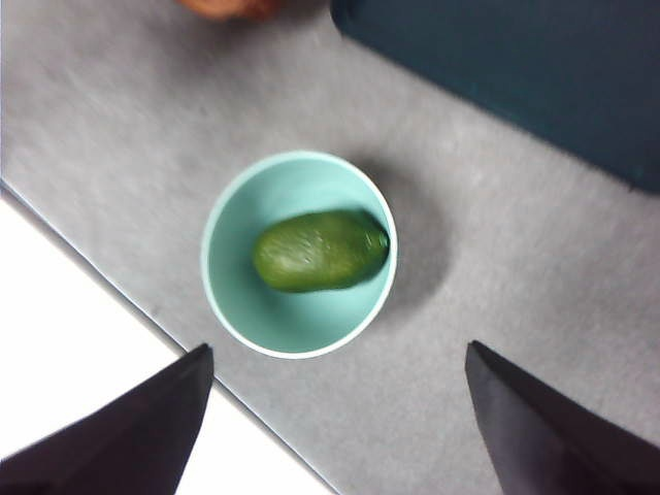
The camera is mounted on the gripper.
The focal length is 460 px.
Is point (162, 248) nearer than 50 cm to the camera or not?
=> yes
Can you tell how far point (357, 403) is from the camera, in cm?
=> 30.1 cm
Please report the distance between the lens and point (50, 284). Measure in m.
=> 0.389 m
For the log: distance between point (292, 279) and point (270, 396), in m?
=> 0.095 m
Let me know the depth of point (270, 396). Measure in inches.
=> 12.6 in
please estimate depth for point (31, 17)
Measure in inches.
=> 17.6 in
